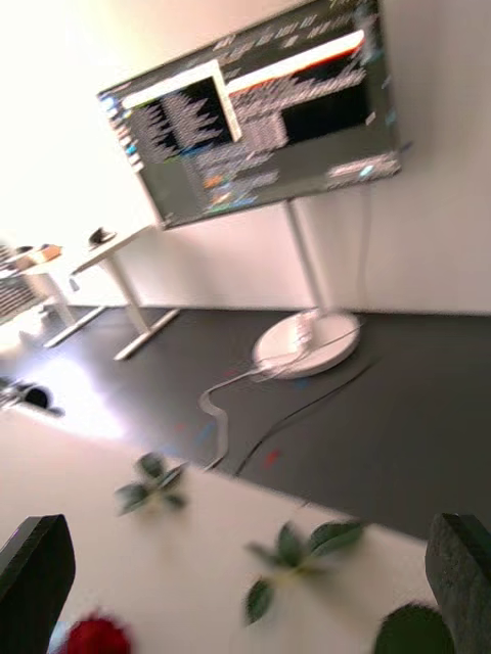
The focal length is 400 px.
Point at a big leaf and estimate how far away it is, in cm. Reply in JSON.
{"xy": [288, 546], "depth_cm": 45.7}
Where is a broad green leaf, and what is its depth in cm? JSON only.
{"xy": [260, 598], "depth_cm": 41.0}
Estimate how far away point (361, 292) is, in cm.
213.5
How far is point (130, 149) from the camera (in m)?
1.849
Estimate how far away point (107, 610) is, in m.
0.473
